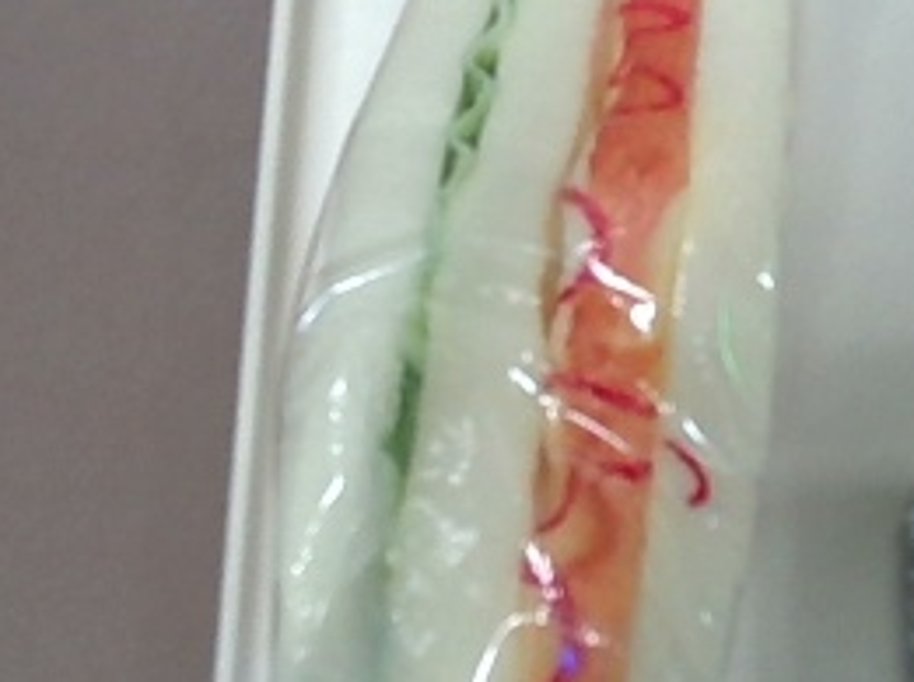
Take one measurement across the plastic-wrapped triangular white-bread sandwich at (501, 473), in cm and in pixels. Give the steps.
Real span ≈ 4.7 cm
Edges: (280, 459), (755, 490)
Span in the image = √((755 − 280)² + (490 − 459)²) = 476 px
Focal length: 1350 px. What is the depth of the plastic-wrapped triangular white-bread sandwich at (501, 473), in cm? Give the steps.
Depth = focal length × real span / span in the image = 1350 × 4.7 / 476 = 13.3 cm
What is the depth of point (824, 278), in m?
0.254
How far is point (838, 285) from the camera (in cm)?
25.4
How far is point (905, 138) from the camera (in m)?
0.248
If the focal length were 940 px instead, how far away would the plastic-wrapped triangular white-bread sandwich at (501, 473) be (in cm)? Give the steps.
Depth = focal length × real span / span in the image = 940 × 4.7 / 476 = 9.3 cm
